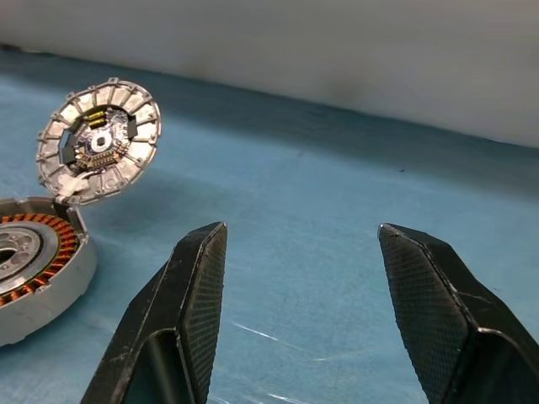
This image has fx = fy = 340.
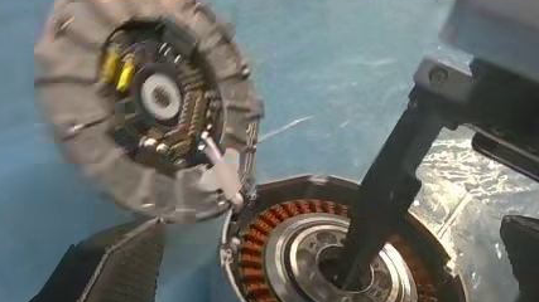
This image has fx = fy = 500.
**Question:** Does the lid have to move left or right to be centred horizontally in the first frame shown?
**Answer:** right

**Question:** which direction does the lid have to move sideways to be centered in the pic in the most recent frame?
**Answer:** right

